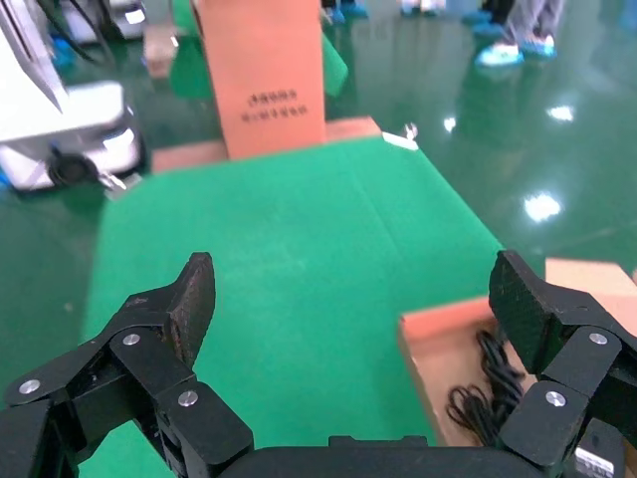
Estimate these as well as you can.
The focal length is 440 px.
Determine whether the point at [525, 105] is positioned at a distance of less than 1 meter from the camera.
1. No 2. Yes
1
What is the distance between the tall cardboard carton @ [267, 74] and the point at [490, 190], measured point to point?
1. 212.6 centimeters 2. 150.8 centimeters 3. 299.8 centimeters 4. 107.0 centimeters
4
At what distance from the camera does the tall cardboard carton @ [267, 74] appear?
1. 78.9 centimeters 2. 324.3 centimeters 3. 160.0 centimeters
3
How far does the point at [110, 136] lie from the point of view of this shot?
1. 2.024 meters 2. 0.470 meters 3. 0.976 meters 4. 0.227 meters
1
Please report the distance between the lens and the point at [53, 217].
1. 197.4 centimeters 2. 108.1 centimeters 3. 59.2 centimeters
1
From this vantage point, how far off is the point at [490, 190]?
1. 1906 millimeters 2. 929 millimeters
1
